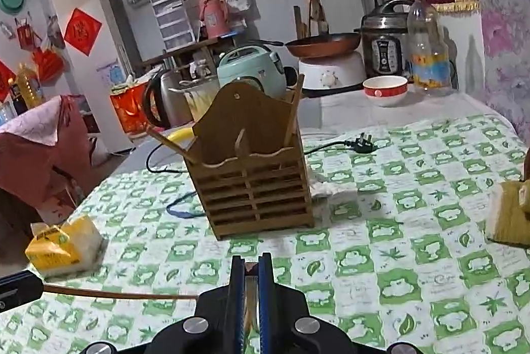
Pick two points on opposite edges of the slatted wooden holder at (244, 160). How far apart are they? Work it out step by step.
Physical span ≈ 20.1 cm
Edges: (226, 85), (239, 233)
Span in pixels = √((239 − 226)² + (233 − 85)²) = 149 px
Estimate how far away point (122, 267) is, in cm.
43.3
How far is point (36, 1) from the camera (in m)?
2.125
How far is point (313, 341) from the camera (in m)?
0.072
